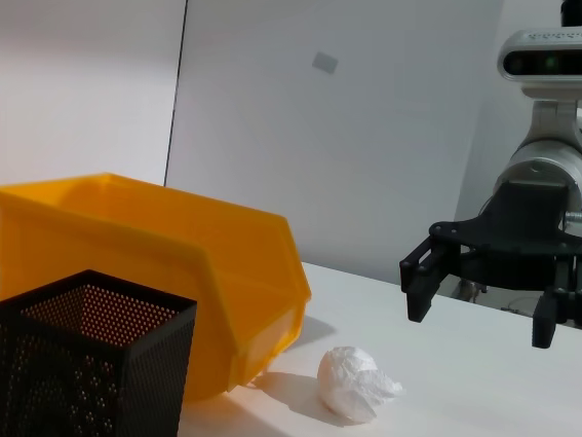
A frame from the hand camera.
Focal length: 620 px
The point at (20, 290) — depth? (in centimeters) Format: JSON Answer: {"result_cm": 46.6}
distance from camera to the point at (53, 178)? (in centimeters) Format: JSON Answer: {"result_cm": 62.9}
What's the distance to the trash can near (173, 253) from the camera position? (in centimeters) Format: JSON Answer: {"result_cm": 40.3}
Report the depth value at the point at (451, 7). (in centimeters) Format: JSON Answer: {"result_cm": 76.7}
how about the paper ball near (356, 384), is it farther than 70 cm from the camera
Format: JSON Answer: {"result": false}
From the point at (479, 238), how far is the trash can near (173, 253)? (in centimeters) Format: JSON Answer: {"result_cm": 19.6}
What's the range from the camera to the point at (127, 150)? (in centimeters) Format: JSON Answer: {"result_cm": 76.3}
